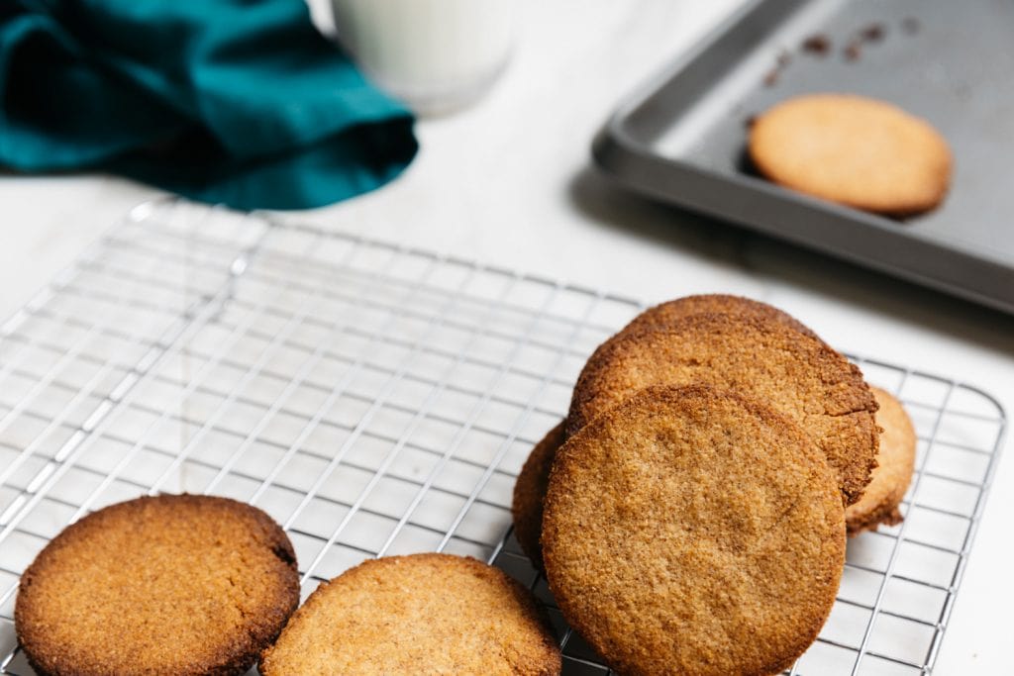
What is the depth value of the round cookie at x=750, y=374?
Roughly 0.434 metres from the viewpoint.
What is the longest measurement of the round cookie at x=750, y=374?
Maybe 0.073 metres.
